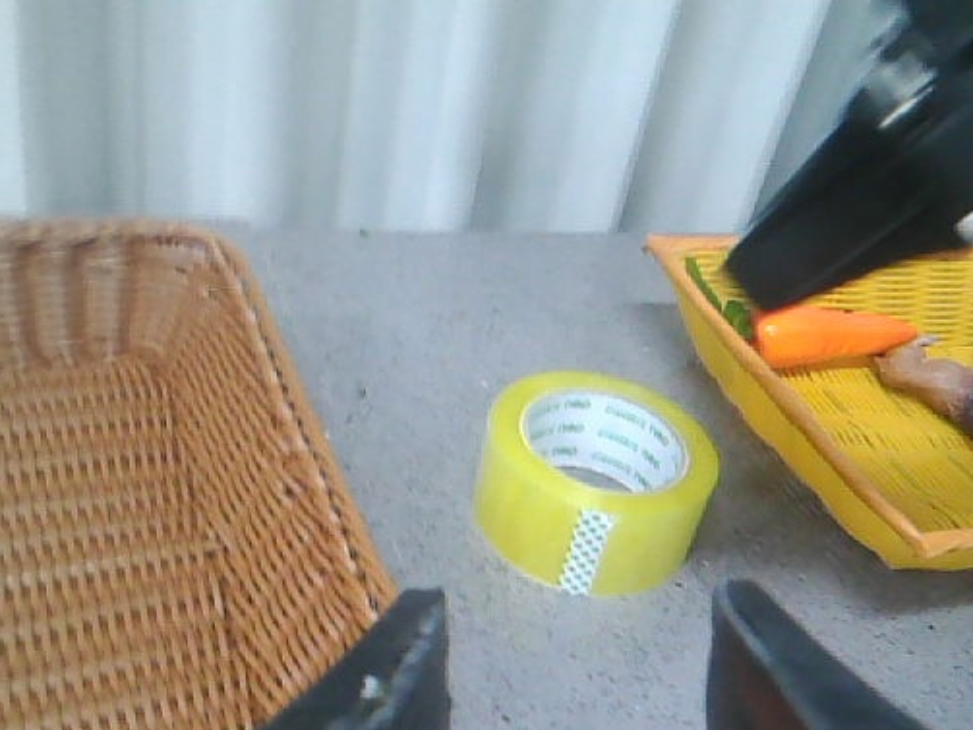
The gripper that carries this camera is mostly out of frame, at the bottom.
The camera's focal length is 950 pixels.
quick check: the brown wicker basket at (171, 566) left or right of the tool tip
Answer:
Left.
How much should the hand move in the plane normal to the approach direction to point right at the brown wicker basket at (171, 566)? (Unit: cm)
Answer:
Left 14.7 cm; down 10.1 cm.
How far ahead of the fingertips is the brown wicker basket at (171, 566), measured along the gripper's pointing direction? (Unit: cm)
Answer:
22.0 cm.
